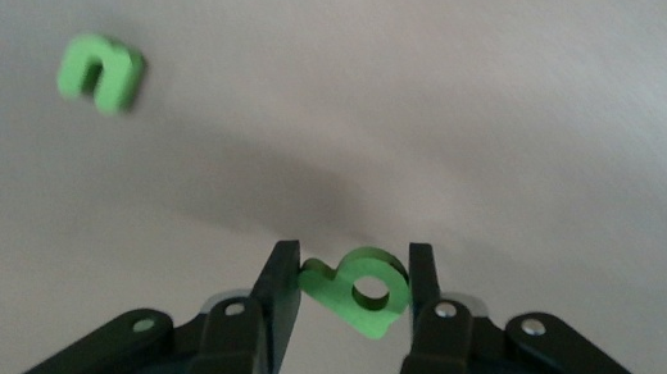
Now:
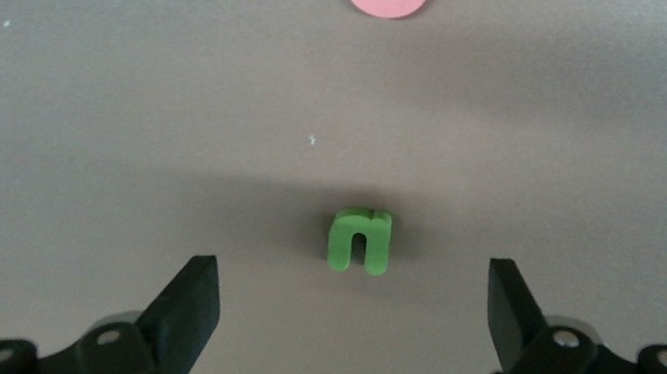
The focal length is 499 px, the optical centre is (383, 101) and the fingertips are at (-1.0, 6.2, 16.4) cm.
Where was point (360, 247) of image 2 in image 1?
[99, 81]
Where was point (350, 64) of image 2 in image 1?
out of view
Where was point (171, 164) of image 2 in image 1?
out of view
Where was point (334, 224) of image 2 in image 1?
[71, 41]
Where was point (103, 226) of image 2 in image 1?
out of view
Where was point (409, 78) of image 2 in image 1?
out of view
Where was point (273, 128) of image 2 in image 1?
out of view
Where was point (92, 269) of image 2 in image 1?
out of view
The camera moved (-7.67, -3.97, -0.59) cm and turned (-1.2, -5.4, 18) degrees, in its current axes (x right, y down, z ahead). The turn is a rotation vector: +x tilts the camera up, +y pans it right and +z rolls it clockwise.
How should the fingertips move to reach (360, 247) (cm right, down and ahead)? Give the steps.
In image 1: (99, 81)
Lens distortion: small
Without the rotation = (99, 81) rotated by (1.2, 5.4, -18) degrees = (163, 149)
Disparity in x = 163 - 360 = -197 px
Pixels from centre = 163 - 383 = -220 px
Depth = (focal length * move right - pixels from centre * move ahead) / disparity = (499 * (-7.67) - (-220) * (-0.59)) / (-197) = (-3827.33 - 129.8) / (-197) = -3957.13 / (-197) = 20.1 cm
Right of the camera = (x - centre x) * depth / focal length = (360 - 383) * 20.1 / 499 = -0.9 cm
Down from the camera = (y - centre y) * depth / focal length = (247 - 101) * 20.1 / 499 = 5.9 cm
From the fingertips = (right, down, depth) - fingertips = (-0.9, 5.9, 20.1) - (-1.0, 6.2, 16.4) = (0.1, -0.3, 3.7) cm
Would closing now pinch that exact spot? no
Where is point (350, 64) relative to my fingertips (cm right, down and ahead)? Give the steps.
In image 1: out of view, so can't triangulate
Depth ~ 18.6 cm
Right of the camera = (x - centre x) * depth / focal length = (350 - 383) * 18.6 / 499 = -1.2 cm
Down from the camera = (y - centre y) * depth / focal length = (64 - 101) * 18.6 / 499 = -1.4 cm
From the fingertips = (right, down, depth) - fingertips = (-1.2, -1.4, 18.6) - (-1.0, 6.2, 16.4) = (-0.2, -7.6, 2.2) cm
Would closing now pinch that exact spot? no
